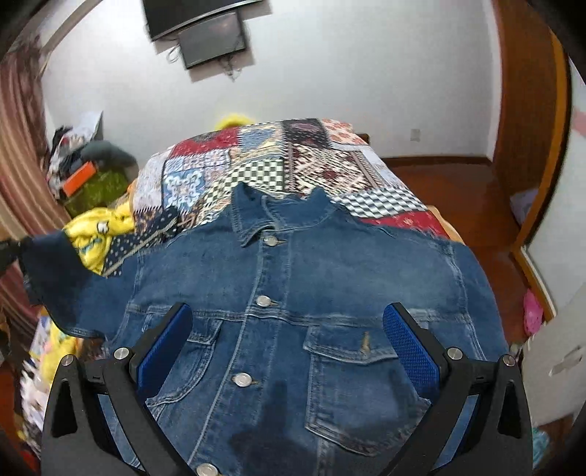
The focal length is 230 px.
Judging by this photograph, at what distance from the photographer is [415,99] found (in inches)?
43.81

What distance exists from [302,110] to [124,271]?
1.316 meters

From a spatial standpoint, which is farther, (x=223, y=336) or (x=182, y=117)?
(x=182, y=117)

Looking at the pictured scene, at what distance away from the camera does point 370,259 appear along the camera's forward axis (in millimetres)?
282

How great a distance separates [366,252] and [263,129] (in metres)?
0.559

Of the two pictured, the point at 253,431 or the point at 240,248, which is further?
the point at 240,248

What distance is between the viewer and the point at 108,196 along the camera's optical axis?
120.9cm

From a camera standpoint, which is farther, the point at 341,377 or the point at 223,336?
the point at 223,336

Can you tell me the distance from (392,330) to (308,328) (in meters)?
0.151

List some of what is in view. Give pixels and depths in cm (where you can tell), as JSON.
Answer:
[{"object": "multicoloured patchwork bedspread", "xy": [278, 164], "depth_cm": 52.0}, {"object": "dark wall-mounted screen", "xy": [205, 29]}, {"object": "blue denim jacket", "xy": [293, 300], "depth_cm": 26.5}, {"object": "crumpled yellow printed blanket", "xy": [97, 234], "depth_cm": 45.5}]

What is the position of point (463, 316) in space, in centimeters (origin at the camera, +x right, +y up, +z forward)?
(21.0, -8.7, 19.5)

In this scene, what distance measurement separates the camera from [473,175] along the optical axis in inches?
49.69

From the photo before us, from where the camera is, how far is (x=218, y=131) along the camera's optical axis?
2.330ft

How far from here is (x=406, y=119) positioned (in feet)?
4.045

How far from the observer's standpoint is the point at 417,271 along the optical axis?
0.251 meters

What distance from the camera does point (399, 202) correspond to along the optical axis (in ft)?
1.286

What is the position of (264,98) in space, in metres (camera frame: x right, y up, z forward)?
(-0.132, 0.884, 1.171)

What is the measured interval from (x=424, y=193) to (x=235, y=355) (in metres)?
1.431
